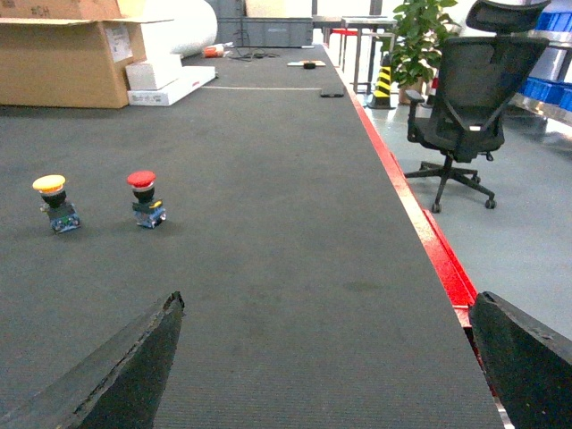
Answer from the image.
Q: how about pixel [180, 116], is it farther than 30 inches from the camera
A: yes
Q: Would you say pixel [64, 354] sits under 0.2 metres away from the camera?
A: no
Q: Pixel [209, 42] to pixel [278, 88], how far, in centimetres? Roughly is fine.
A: around 133 centimetres
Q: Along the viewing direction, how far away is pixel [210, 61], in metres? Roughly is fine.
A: around 2.12 metres
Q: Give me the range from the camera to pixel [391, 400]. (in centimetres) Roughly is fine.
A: around 31 centimetres
